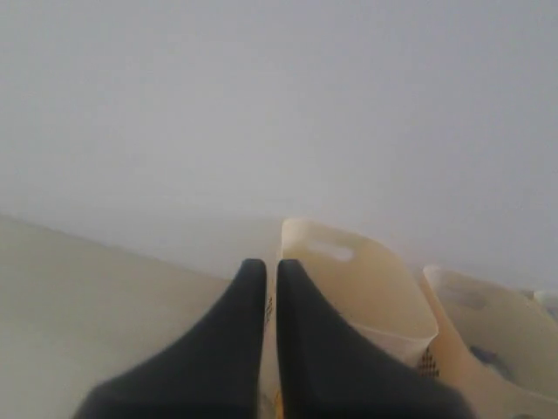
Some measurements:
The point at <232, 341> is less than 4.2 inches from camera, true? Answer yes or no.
Yes.
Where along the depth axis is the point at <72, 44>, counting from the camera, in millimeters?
Close to 578 millimeters.
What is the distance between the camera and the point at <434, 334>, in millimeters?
It's 441 millimeters away.
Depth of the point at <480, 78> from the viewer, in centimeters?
53.8 centimeters or so.
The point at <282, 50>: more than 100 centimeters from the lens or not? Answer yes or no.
No.
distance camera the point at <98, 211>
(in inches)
That's 26.0 inches.
